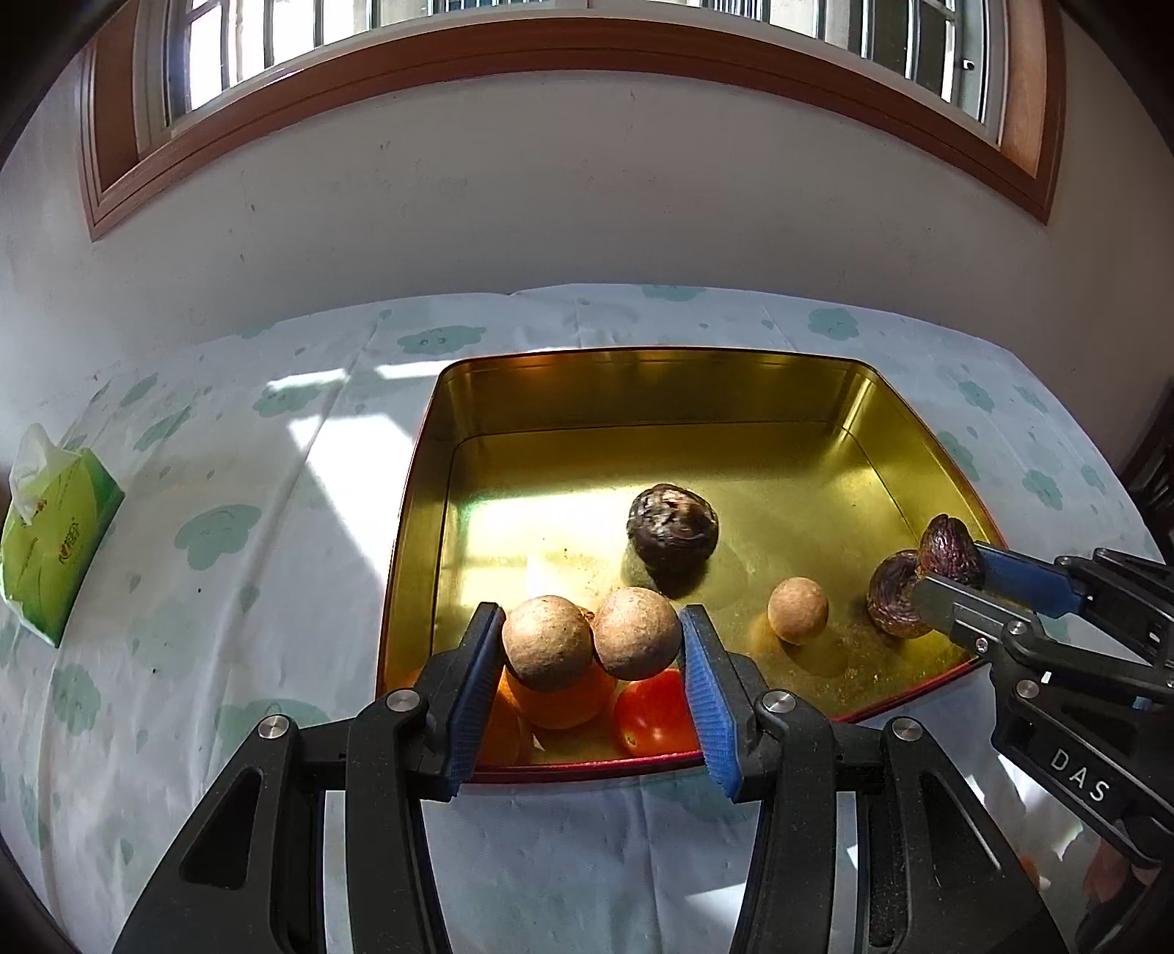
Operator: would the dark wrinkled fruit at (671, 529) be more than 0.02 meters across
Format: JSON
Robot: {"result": true}
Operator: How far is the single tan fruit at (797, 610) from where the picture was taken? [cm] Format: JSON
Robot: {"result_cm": 15.2}
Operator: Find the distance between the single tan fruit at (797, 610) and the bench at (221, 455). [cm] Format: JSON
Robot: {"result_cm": 34.4}
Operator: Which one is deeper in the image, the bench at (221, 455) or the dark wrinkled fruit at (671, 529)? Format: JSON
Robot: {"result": "bench"}
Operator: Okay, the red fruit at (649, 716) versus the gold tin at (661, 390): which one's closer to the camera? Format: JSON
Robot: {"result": "red fruit"}
